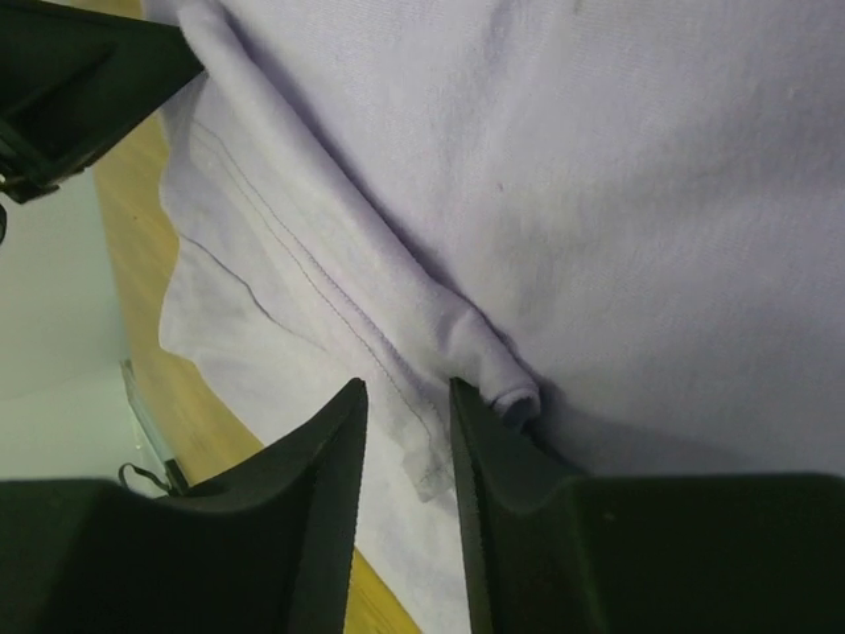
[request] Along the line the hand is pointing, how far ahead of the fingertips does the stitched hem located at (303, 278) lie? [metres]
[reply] Approximately 0.054 metres.
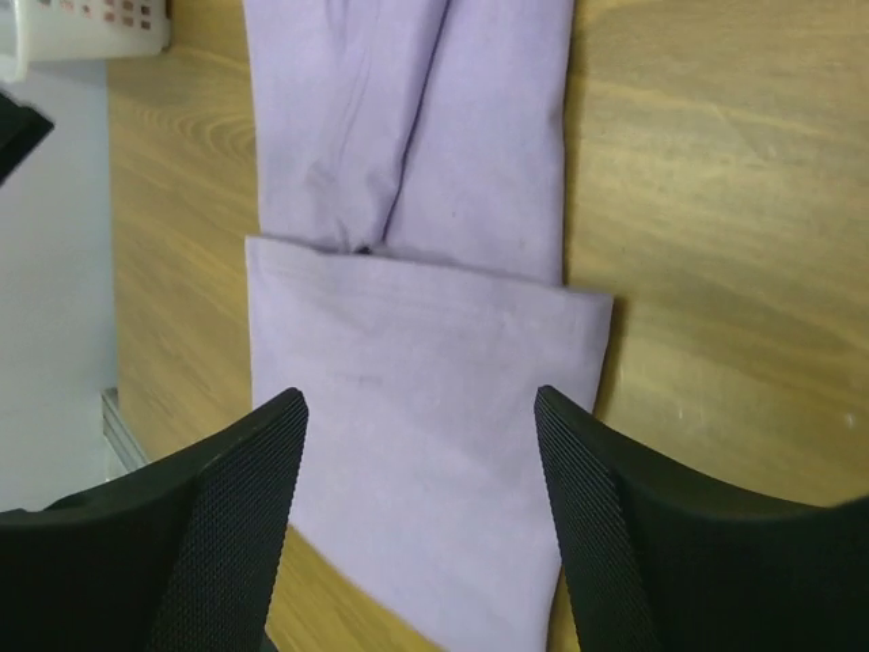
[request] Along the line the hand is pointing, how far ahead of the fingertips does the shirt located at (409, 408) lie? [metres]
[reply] Approximately 0.066 metres.
